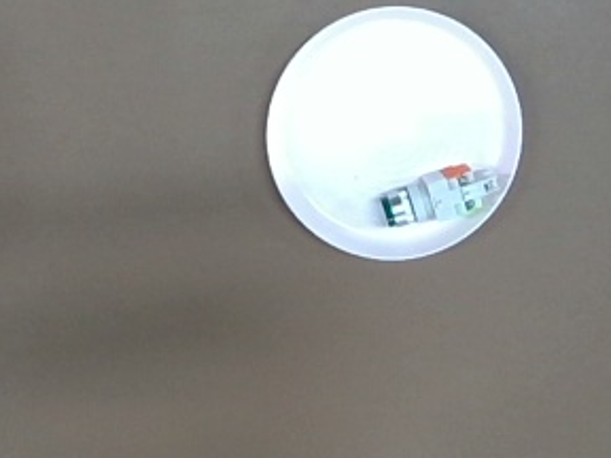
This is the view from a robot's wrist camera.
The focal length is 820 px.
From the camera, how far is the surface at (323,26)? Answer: about 23.4 in
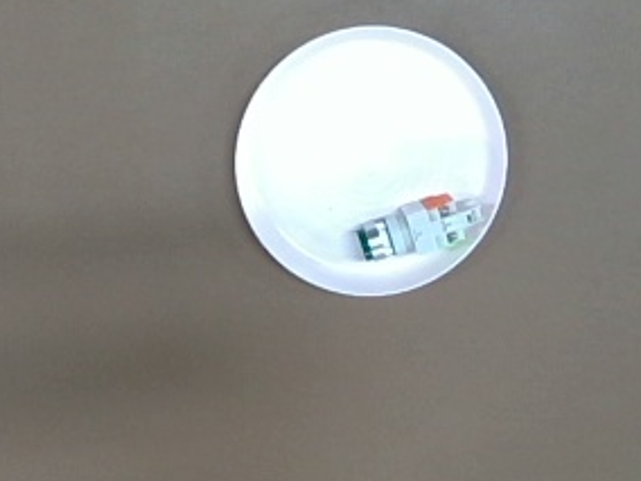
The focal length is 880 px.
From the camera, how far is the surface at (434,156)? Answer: about 23.9 in
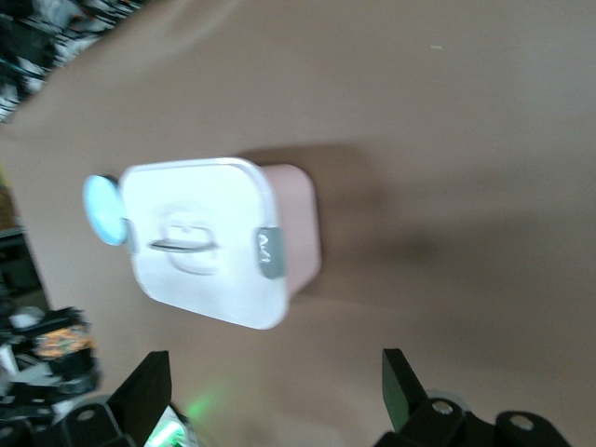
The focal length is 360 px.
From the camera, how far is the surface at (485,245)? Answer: about 17.5 in
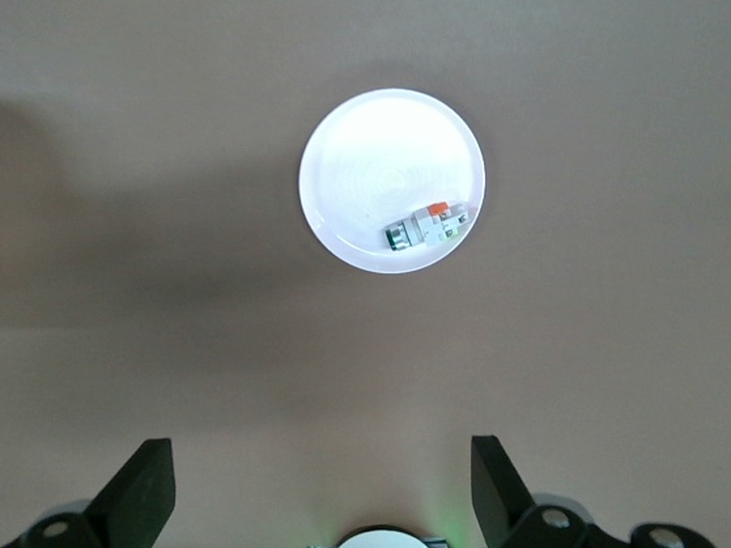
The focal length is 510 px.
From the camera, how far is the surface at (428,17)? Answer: about 18.2 in
